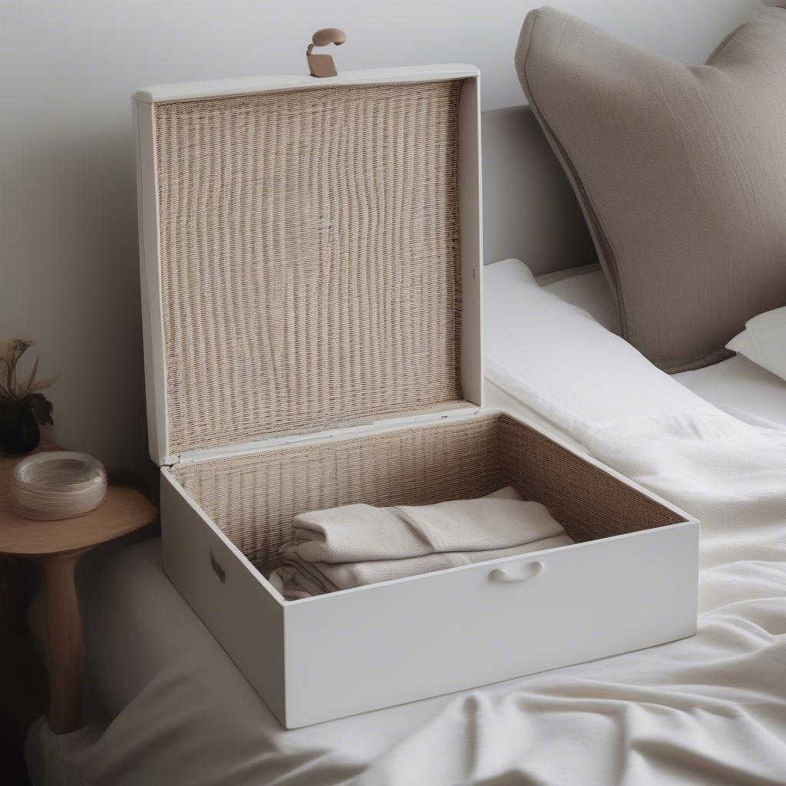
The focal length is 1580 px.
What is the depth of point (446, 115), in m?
1.974
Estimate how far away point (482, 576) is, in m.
1.598
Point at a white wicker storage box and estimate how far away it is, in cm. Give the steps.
Pixel: (360, 395)
Edges: (219, 84), (492, 678)
Span in pixels = √((492 - 219)² + (678 - 84)²) = 654 px
True span ≈ 78.3 cm
Depth = focal length · true span / span in pixels = 1580 · 78.3 / 654 = 189.2 cm
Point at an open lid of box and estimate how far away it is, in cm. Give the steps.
Pixel: (309, 254)
Edges: (196, 455), (407, 68)
Span in pixels = √((407 - 196)² + (455 - 68)²) = 441 px
True span ≈ 53.6 cm
Depth = focal length · true span / span in pixels = 1580 · 53.6 / 441 = 192.0 cm
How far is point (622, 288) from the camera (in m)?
2.265
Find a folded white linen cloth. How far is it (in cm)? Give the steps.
Pixel: (418, 520)
Edges: (269, 576), (553, 520)
Span in pixels = √((553 - 269)² + (576 - 520)²) = 289 px
True span ≈ 32.4 cm
Depth = focal length · true span / span in pixels = 1580 · 32.4 / 289 = 177.1 cm
